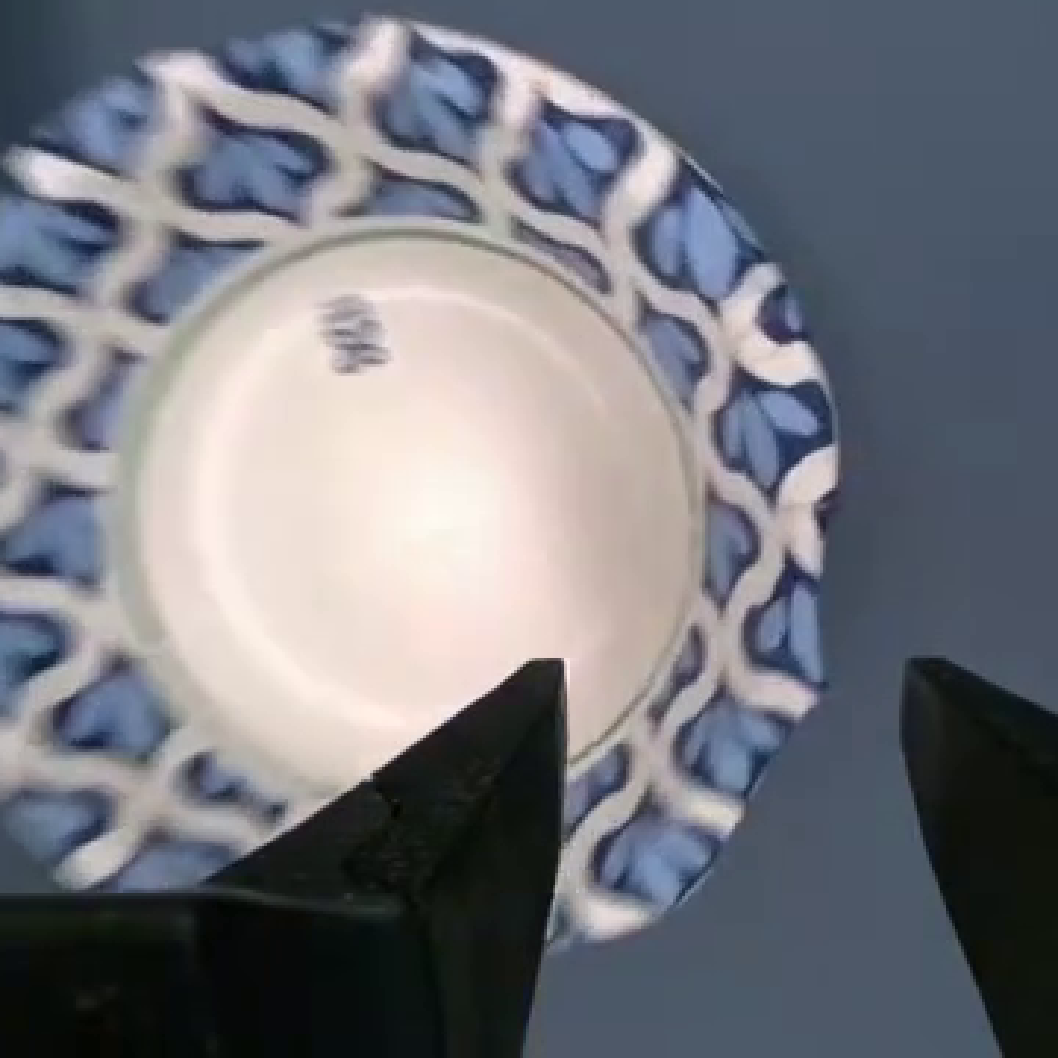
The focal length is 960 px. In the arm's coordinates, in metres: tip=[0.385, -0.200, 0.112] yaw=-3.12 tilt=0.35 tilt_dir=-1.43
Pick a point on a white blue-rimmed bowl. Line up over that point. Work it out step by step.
White blue-rimmed bowl: pixel (336, 230)
Going straight down, the gripper lands at: (720, 639)
Gap right in the picture ≈ -0.074 m
Gap up in the picture ≈ 0.080 m
Picture right, in the arm's axes = (cos(yaw), sin(yaw)) = (cos(-3.12), sin(-3.12)) = (-1.000, -0.022)
Picture up, in the arm's axes = (-sin(yaw), cos(yaw)) = (0.022, -1.000)
Move = gap right × picture right + gap up × picture up = -0.074 × (-1.000, -0.022) + 0.080 × (0.022, -1.000) = (0.076, -0.078) m
New position = tip + move = (0.385, -0.200) + (0.076, -0.078) = (0.461, -0.278) m
Length of the move = √(0.076² + (-0.078)²) = 0.109 m
Lined up before the move (within 0.02 m)? 0.109 ≥ 0.02, so no
